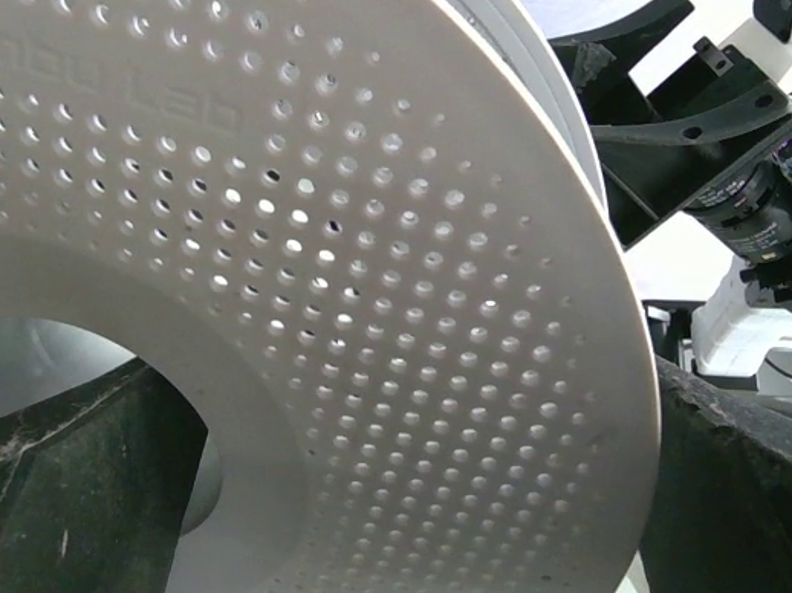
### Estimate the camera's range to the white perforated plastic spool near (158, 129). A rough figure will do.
9 centimetres

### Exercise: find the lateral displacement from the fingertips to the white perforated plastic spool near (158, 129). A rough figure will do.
left 3 centimetres

